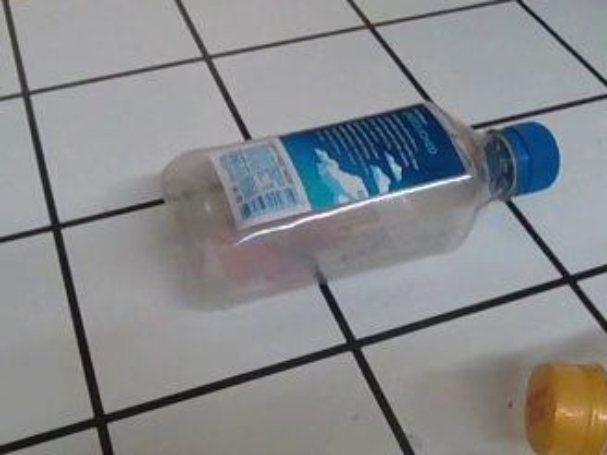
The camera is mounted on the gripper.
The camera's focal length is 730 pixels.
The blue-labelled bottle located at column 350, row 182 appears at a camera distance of 11 inches.
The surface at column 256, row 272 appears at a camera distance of 11 inches.
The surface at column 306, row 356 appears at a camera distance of 11 inches.
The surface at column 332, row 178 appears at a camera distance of 11 inches.
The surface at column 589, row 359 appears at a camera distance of 11 inches.
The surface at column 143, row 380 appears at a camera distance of 11 inches.
